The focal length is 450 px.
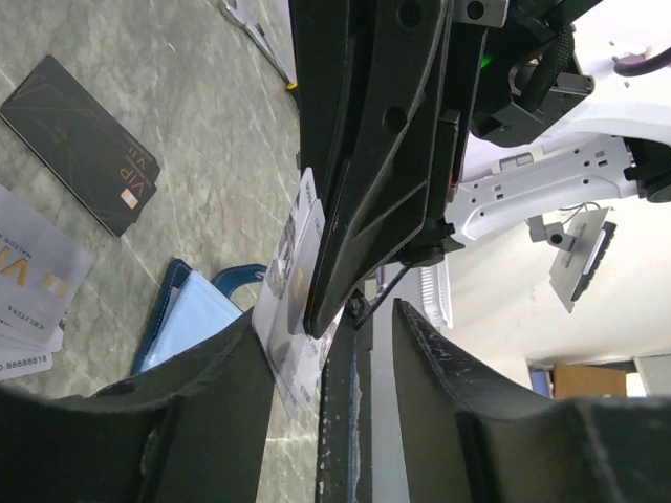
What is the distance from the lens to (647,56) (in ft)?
0.97

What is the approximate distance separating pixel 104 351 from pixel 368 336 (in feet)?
1.31

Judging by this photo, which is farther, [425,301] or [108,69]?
[425,301]

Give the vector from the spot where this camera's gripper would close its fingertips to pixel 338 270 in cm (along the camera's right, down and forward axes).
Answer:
(0.1, -1.1, 1.4)

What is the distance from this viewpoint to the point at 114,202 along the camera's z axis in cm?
27.7

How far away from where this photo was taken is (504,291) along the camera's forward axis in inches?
67.71

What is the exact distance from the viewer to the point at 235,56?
0.46 metres

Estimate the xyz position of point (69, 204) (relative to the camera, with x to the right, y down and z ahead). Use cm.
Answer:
(-14.4, -2.5, 25.2)

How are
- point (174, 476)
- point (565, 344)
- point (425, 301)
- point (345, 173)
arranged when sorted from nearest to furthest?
point (174, 476), point (345, 173), point (425, 301), point (565, 344)

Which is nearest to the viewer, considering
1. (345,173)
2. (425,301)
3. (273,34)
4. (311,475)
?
(345,173)

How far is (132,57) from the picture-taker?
324 millimetres

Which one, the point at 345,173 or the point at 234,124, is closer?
the point at 345,173

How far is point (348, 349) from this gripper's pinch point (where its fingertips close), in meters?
0.40

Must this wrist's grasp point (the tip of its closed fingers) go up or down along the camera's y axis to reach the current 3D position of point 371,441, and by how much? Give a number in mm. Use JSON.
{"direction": "down", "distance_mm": 210}

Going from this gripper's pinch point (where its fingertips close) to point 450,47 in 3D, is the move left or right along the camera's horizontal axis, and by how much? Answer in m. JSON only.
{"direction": "right", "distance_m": 0.044}

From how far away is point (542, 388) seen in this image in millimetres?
2428

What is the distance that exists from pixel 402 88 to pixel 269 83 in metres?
0.41

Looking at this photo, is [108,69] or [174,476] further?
[108,69]

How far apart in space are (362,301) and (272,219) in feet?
0.61

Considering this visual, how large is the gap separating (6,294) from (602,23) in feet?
2.56

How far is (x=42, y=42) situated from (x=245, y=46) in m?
0.26

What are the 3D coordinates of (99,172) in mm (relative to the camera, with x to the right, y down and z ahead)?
(-139, -47, 271)

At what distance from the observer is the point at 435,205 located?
202 millimetres

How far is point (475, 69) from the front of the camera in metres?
0.17

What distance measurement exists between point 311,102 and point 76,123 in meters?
0.17

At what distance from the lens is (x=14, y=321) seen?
209 mm

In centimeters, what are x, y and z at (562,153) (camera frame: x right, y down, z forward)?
(23.6, -10.2, 45.9)
